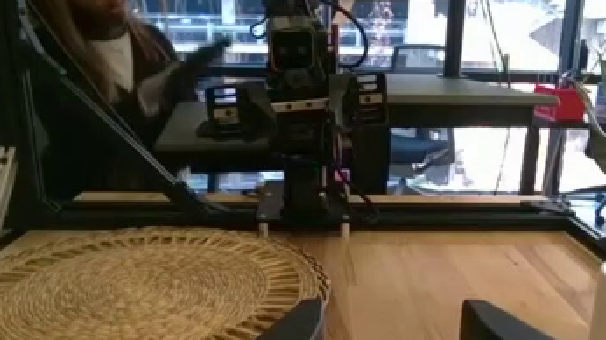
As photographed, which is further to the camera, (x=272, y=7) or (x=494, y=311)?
(x=272, y=7)

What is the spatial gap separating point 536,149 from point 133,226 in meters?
2.660

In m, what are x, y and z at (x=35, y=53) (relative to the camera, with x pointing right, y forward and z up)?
(-0.325, 0.739, 0.140)

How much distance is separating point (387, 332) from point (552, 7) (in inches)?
130.46

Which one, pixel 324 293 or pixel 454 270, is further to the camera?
pixel 454 270

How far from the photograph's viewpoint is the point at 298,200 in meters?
0.765

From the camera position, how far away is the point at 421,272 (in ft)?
2.055

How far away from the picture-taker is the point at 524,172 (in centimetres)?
303.7

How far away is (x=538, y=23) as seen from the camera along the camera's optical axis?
10.895 feet

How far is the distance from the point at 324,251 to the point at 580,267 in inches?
11.93

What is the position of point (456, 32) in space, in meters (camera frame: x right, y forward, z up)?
(0.409, 1.520, 0.363)

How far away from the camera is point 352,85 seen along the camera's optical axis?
23.21 inches

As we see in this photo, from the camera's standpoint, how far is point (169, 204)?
2.709 feet

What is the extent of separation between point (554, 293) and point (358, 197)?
0.359 meters

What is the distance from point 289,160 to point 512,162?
2.752m

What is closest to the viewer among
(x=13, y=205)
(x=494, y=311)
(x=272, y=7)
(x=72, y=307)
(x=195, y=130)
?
(x=494, y=311)

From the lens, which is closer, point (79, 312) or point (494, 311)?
point (494, 311)

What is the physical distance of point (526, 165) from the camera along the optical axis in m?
3.022

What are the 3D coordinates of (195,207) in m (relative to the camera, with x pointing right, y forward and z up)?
(-0.143, 0.781, -0.052)

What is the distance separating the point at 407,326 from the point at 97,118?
48.2 centimetres

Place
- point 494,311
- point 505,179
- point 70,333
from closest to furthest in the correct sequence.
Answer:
point 494,311 → point 70,333 → point 505,179

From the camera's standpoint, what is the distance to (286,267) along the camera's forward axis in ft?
2.056

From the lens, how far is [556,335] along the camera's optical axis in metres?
0.482
